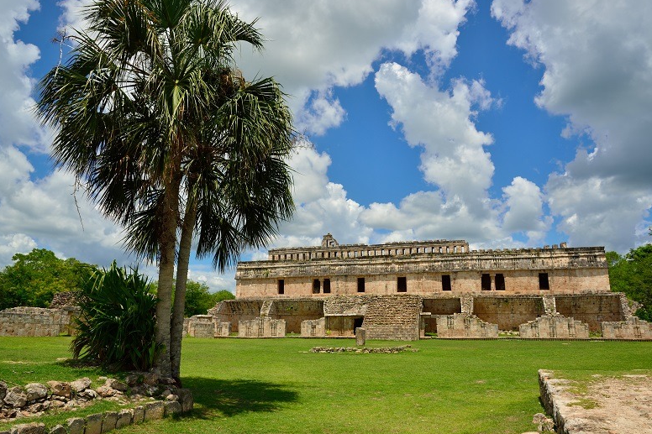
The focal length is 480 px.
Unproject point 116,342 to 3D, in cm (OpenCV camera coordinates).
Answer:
(-297, 177, 676)

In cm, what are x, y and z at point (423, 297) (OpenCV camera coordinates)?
(569, 471, 2834)

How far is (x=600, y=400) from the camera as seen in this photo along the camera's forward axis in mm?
5074

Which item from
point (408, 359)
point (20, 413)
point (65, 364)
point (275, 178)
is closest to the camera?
point (20, 413)

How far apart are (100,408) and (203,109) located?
4520 millimetres

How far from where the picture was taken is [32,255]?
42188 mm

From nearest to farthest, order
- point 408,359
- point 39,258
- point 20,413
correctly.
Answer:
1. point 20,413
2. point 408,359
3. point 39,258

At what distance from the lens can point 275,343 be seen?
20150 mm

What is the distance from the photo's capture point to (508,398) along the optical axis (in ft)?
24.7

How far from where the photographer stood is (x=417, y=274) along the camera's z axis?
3031 cm

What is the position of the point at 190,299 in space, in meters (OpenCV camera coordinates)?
(-14.42, 8.75, 50.94)

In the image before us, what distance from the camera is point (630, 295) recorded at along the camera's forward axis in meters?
34.3

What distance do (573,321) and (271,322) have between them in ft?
46.2

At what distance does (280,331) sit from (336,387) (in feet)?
54.7

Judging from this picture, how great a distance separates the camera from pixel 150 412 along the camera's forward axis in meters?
5.92

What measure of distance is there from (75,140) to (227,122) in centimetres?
221

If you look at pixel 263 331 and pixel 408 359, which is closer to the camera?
pixel 408 359

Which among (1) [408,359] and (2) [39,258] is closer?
(1) [408,359]

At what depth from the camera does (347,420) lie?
6.38 metres

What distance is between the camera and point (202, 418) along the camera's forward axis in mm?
6352

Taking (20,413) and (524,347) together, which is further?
(524,347)

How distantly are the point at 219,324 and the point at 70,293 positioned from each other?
7780 millimetres

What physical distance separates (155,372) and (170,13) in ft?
17.7
